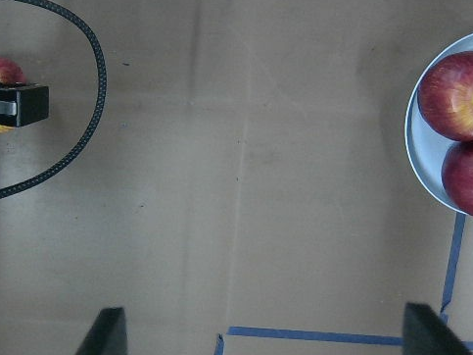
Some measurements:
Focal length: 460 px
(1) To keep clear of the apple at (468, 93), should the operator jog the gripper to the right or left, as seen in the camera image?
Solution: left
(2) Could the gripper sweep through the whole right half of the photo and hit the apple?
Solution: yes
